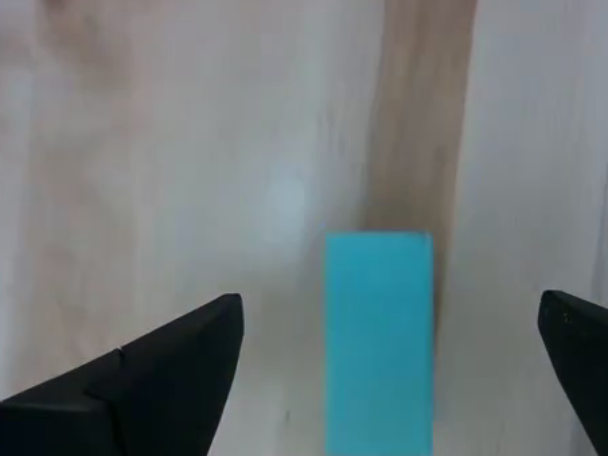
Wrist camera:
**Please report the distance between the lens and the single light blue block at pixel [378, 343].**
12cm

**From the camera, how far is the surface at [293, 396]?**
14cm

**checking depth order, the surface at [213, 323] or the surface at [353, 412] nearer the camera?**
The surface at [213, 323]

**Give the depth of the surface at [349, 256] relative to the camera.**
12cm

